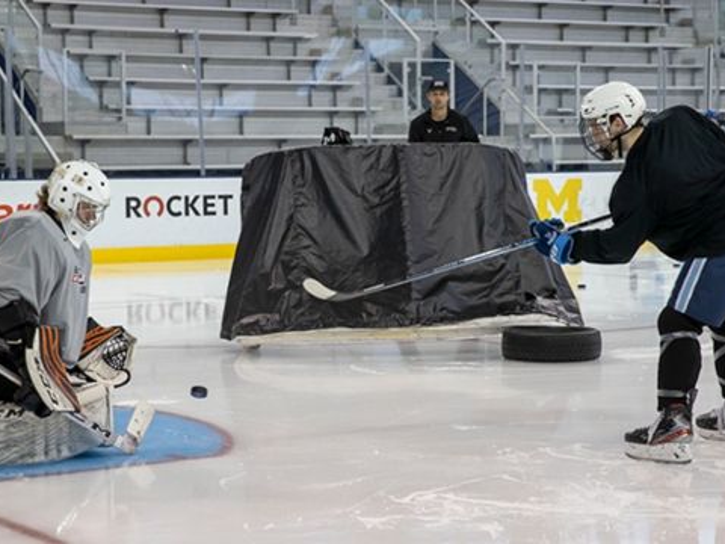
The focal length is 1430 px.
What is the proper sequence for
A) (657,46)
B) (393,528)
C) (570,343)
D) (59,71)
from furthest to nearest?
(657,46)
(59,71)
(570,343)
(393,528)

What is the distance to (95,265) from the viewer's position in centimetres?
1176

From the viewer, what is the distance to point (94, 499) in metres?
3.56

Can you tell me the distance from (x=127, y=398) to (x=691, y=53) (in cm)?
1279

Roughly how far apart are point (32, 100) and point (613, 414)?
808 cm

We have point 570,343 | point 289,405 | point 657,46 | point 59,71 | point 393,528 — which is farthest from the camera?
point 657,46

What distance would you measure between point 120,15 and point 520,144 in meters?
4.35

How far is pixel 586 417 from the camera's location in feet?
15.6

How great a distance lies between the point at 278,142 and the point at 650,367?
835cm

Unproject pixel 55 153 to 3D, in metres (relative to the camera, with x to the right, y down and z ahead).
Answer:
(-2.59, -1.00, 11.96)

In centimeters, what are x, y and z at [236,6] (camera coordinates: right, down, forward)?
(-136, -286, 1536)

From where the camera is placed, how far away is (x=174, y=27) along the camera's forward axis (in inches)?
588

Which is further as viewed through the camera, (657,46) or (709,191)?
(657,46)

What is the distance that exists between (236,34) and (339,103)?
4.86 feet

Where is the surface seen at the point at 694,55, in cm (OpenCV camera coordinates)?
(387, -253, 1677)

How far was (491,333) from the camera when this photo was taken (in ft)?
21.1

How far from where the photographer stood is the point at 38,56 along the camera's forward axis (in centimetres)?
1198

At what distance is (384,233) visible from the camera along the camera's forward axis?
6454 mm

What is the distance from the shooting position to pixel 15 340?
364 cm

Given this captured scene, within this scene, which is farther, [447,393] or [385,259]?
[385,259]

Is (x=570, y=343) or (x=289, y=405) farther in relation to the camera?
(x=570, y=343)

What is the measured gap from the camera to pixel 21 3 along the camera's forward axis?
12120 mm

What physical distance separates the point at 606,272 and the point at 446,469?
7224mm
